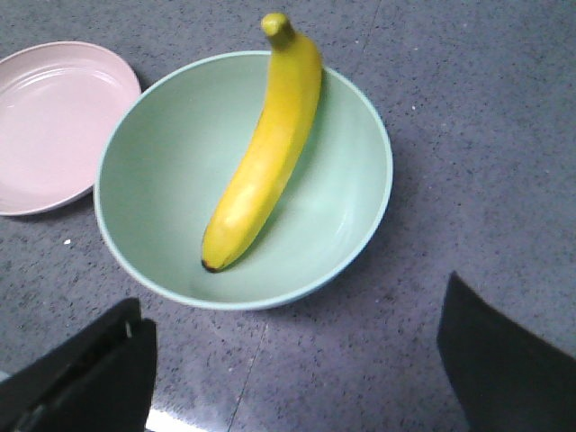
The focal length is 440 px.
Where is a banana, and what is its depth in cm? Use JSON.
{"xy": [256, 184], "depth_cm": 32.4}
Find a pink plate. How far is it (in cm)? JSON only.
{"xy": [67, 92], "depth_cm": 44.7}
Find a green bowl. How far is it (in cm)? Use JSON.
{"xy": [173, 155], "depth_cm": 35.5}
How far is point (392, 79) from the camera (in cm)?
42.4
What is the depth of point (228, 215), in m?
0.323
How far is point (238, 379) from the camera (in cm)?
32.3
